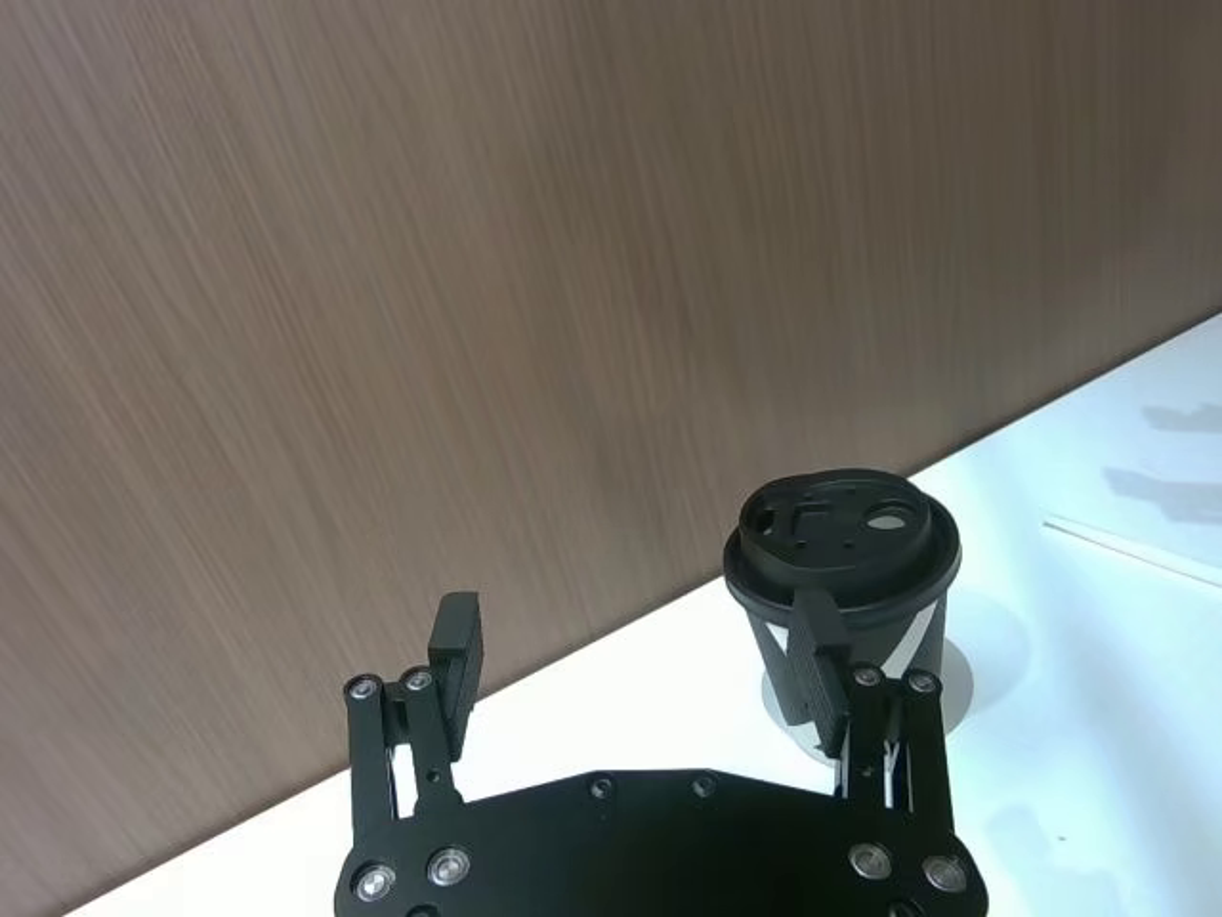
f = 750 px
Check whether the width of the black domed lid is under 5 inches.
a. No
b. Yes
b
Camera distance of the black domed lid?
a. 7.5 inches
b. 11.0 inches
b
